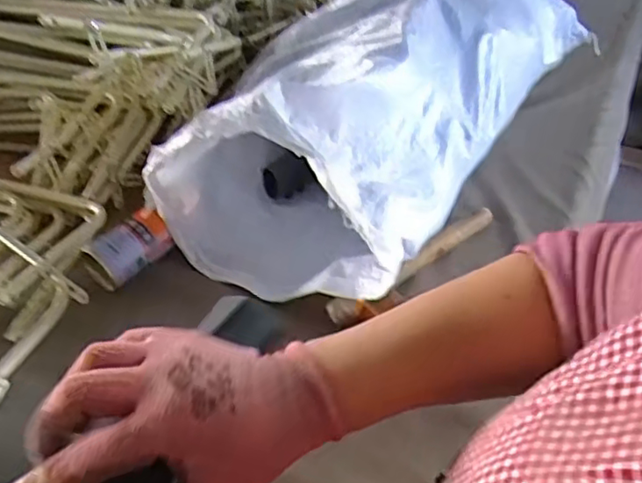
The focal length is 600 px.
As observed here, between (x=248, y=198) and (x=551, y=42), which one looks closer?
(x=248, y=198)

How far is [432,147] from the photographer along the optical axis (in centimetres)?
74.2

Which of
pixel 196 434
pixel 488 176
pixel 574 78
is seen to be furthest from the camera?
pixel 574 78

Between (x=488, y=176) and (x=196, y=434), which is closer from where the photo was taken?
(x=196, y=434)

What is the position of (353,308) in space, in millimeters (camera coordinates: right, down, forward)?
(40, 80, 730)

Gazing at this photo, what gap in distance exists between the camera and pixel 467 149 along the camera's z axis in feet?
2.531

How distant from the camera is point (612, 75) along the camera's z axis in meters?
1.159

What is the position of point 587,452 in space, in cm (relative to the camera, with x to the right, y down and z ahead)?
(10.0, 7.9, 22.6)

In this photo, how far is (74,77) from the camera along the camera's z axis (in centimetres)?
98.9

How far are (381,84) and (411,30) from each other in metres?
0.113

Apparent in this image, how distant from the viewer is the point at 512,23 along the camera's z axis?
2.927 ft

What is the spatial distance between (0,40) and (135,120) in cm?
32.8

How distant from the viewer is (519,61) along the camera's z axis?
90.5 centimetres

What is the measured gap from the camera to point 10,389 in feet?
2.348

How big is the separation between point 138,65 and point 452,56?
442mm

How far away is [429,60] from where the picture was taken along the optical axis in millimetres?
741

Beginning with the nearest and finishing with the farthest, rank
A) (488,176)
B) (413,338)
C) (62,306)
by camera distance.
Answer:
(413,338) < (62,306) < (488,176)

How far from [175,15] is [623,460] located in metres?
0.942

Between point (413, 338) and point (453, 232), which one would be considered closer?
point (413, 338)

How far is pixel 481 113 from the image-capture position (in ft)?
2.687

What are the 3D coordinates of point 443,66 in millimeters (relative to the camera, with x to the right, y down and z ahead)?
(158, -225, 757)

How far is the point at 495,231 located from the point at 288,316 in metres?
0.330

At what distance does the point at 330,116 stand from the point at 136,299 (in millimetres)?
351
